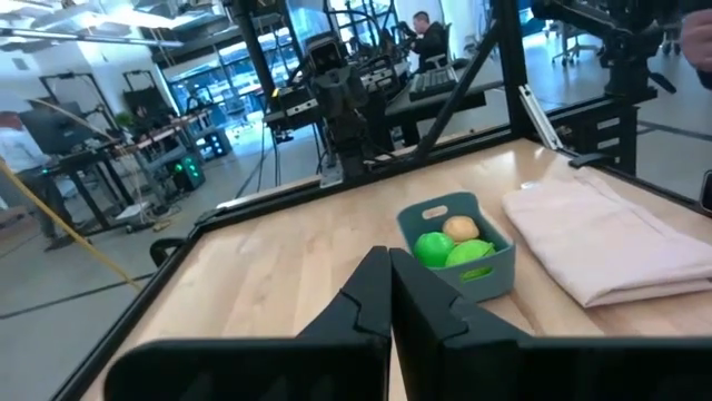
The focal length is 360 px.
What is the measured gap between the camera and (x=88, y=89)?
4076 mm

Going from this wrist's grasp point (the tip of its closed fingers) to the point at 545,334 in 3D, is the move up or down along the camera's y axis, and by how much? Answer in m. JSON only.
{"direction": "down", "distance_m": 0.093}

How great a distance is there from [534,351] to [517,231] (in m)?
0.459

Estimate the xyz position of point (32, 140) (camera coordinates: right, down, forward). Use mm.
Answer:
(-3231, -624, 3528)

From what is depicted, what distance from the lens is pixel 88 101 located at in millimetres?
4058

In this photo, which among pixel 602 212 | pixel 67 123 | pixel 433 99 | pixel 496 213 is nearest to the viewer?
pixel 602 212

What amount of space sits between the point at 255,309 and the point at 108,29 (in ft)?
18.179

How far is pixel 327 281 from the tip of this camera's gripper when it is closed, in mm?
387

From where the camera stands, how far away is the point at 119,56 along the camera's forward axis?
4.439 meters

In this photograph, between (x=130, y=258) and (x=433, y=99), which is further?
(x=130, y=258)

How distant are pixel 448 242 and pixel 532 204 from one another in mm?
161

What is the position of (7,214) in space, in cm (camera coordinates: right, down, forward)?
(-501.9, 14.9, 508.9)

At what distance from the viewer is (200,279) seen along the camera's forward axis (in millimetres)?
597

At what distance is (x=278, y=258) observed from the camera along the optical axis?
1.914 feet

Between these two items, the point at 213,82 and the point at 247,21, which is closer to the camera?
the point at 247,21

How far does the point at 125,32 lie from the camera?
4.591m

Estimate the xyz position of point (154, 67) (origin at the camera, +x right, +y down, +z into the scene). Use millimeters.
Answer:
(-2667, -1776, 4644)

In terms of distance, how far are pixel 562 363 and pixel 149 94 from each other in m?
5.249

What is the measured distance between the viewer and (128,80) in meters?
4.377

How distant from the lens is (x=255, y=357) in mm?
35

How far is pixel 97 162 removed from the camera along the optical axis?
11.990 feet

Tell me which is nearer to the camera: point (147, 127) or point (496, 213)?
point (496, 213)

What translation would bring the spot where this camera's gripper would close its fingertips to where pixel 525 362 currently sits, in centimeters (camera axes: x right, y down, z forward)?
(0.7, -0.3, -7.3)

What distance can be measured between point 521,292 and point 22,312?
3834 millimetres

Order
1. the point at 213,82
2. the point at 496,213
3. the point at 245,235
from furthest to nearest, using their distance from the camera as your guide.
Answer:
the point at 213,82 > the point at 245,235 > the point at 496,213

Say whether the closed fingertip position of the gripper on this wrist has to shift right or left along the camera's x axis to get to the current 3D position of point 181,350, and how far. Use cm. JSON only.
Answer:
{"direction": "left", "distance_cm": 2.8}

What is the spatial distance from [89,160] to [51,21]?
199.8 cm
